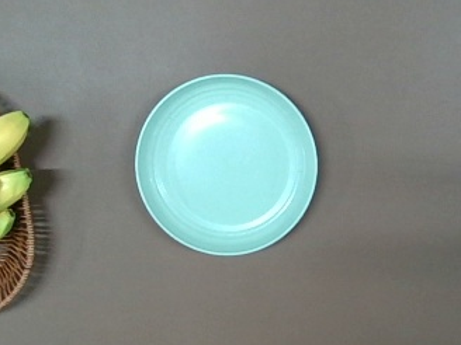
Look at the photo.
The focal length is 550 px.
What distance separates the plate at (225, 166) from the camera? ~24.2 inches.
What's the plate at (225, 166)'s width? ~7.8 inches.
